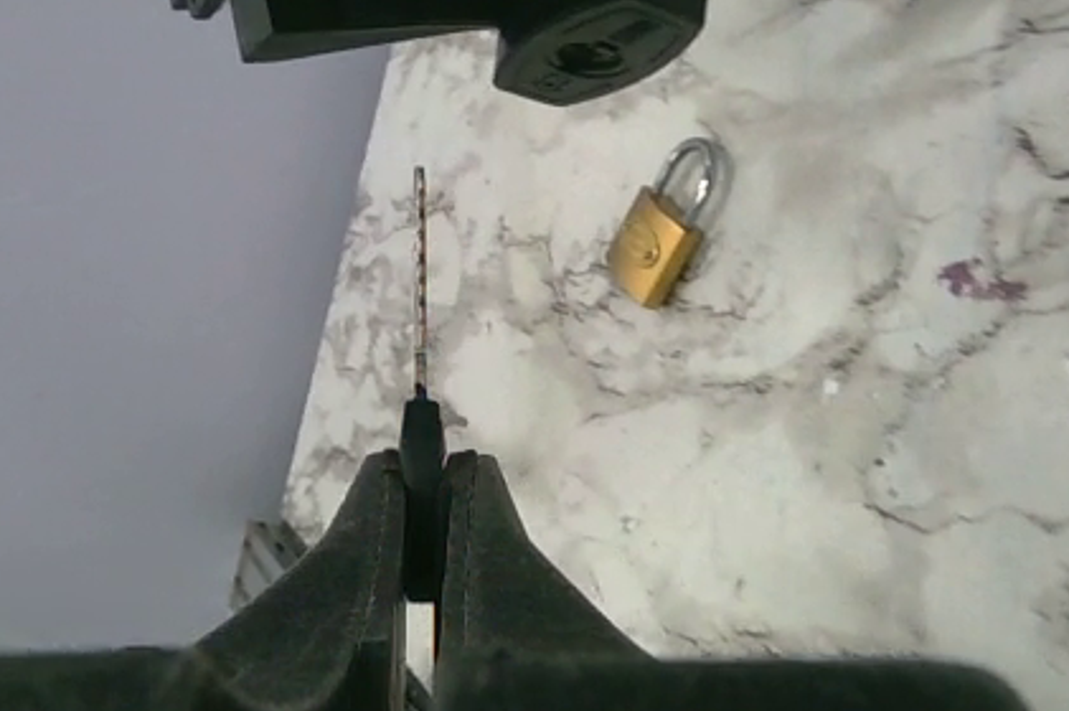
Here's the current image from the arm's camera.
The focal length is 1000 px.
**Give me the depth of the brass padlock located at <661, 234>. Use a full sentence.**
Measured from the camera, the brass padlock located at <661, 234> is 34.2cm away.

**Guess the length of the brass padlock located at <661, 234>. Use a full sentence.**
At full length, the brass padlock located at <661, 234> measures close to 5.9cm.

